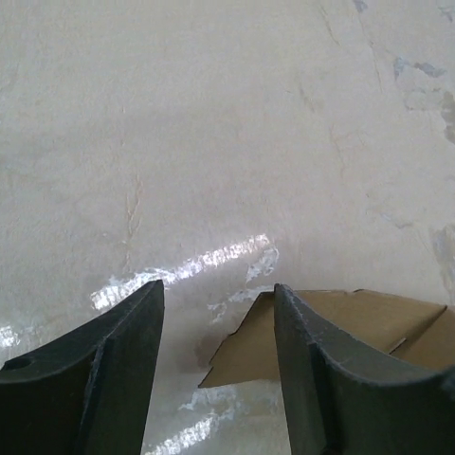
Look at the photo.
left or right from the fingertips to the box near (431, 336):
right
